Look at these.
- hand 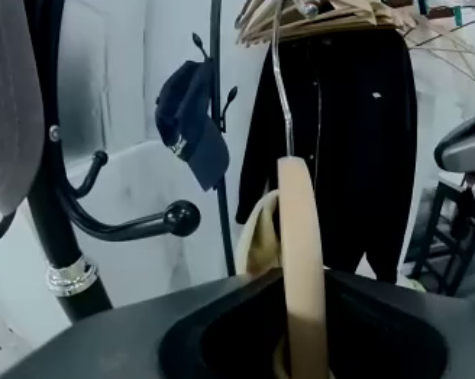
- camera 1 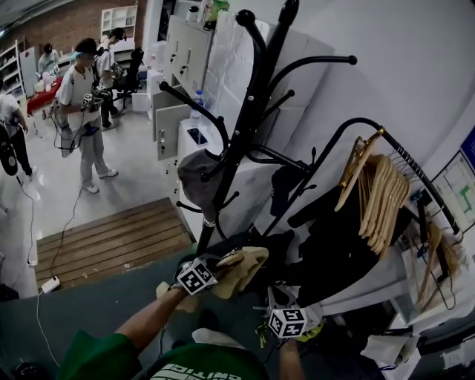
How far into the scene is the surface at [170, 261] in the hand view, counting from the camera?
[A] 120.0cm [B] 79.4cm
[B] 79.4cm
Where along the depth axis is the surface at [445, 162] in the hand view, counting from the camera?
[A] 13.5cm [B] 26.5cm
[A] 13.5cm
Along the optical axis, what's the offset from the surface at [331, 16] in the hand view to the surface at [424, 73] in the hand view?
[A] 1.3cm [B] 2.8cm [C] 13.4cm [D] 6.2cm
[C] 13.4cm
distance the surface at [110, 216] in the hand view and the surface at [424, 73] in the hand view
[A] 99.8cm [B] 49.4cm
[A] 99.8cm
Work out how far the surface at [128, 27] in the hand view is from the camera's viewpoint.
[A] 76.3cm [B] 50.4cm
[B] 50.4cm
